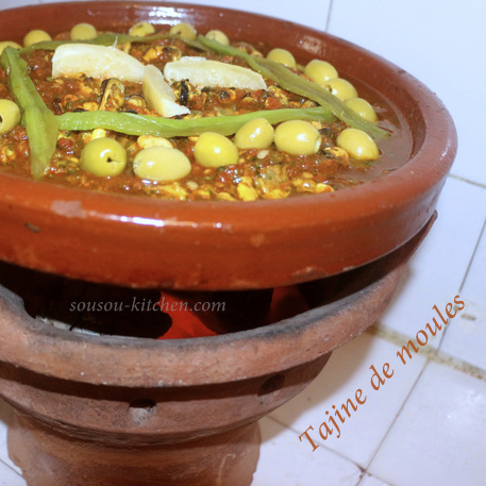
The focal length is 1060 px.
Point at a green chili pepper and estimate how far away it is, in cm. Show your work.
Location: (183, 126)
Edge pixels: (60, 126), (334, 117)
Apparent span = √((334 - 60)² + (126 - 117)²) = 274 px
Real span ≈ 12.1 cm
Distance = focal length × real span / apparent span = 1060 × 12.1 / 274 = 46.8 cm
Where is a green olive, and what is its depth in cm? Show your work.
Location: (161, 164)
Edge pixels: (133, 163), (189, 165)
Apparent span = √((189 - 133)² + (165 - 163)²) = 56 px
Real span ≈ 2.3 cm
Distance = focal length × real span / apparent span = 1060 × 2.3 / 56 = 43.5 cm
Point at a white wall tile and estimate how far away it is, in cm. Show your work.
Location: (440, 258)
Edge pixels: (404, 333), (476, 186)
Apparent span = √((476 - 404)² + (333 - 186)²) = 164 px
Real span ≈ 9.8 cm
Distance = focal length × real span / apparent span = 1060 × 9.8 / 164 = 63.3 cm
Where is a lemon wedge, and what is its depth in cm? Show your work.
Location: (213, 73)
Edge pixels: (165, 67), (265, 82)
Apparent span = √((265 - 165)² + (82 - 67)²) = 101 px
Real span ≈ 4.9 cm
Distance = focal length × real span / apparent span = 1060 × 4.9 / 101 = 51.4 cm
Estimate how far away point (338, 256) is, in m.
0.418
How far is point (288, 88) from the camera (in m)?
0.513
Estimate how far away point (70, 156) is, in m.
0.454
